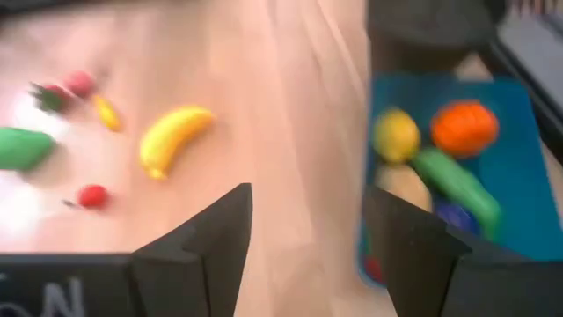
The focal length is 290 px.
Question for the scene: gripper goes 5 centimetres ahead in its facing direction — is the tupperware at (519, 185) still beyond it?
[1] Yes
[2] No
[1]
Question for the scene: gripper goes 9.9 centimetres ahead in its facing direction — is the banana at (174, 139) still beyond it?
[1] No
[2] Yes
[2]
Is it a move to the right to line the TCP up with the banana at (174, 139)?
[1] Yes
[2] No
[2]
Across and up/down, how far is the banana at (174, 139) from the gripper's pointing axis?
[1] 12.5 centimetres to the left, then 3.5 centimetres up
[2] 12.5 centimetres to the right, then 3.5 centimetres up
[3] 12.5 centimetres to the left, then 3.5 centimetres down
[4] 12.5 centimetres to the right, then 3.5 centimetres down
[3]
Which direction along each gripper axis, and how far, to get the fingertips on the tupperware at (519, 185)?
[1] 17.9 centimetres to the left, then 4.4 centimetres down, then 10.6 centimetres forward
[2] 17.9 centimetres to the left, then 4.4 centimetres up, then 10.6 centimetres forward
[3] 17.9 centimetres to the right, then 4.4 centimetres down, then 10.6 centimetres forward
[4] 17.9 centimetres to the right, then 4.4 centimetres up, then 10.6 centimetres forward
[3]
